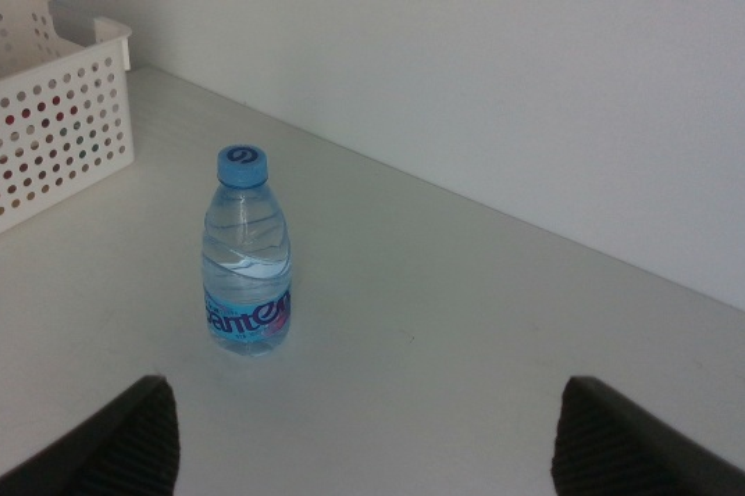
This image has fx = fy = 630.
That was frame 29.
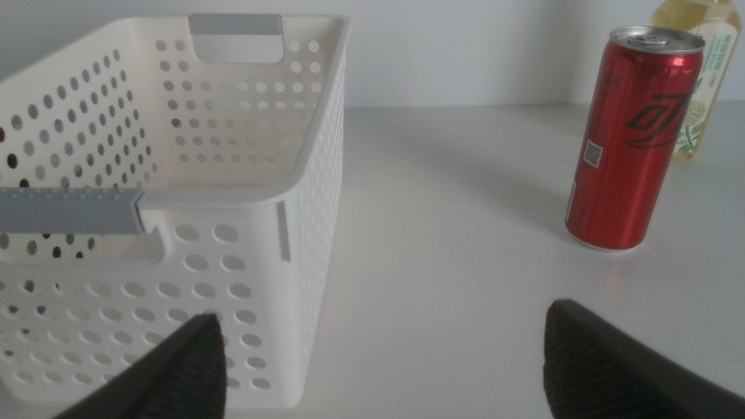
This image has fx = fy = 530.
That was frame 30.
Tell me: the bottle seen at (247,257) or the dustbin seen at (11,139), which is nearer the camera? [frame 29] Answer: The bottle.
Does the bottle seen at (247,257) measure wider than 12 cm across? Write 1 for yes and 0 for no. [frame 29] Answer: 0
